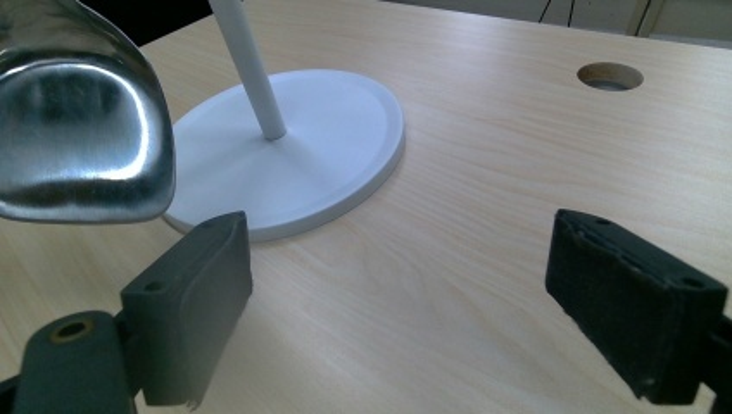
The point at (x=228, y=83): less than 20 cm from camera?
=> no
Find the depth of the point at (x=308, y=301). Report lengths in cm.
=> It's 20.6 cm away.
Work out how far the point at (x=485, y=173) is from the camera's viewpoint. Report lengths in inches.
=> The depth is 10.1 in.
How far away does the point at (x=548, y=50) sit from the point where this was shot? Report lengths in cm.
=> It's roughly 36.2 cm from the lens.
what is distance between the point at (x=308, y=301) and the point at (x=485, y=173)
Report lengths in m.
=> Around 0.145 m, point to point.
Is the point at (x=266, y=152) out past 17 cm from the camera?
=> yes
